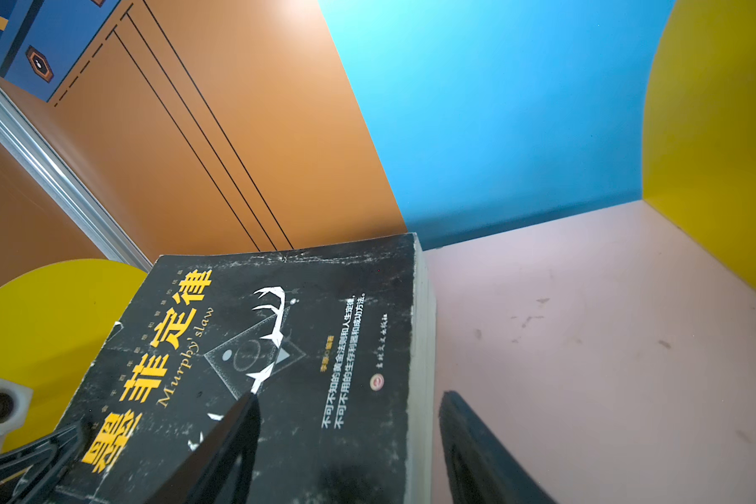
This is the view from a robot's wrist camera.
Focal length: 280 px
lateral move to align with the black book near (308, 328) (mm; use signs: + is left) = 20
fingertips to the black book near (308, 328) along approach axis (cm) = 6
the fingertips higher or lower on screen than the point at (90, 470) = higher
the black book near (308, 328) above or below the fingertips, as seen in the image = above
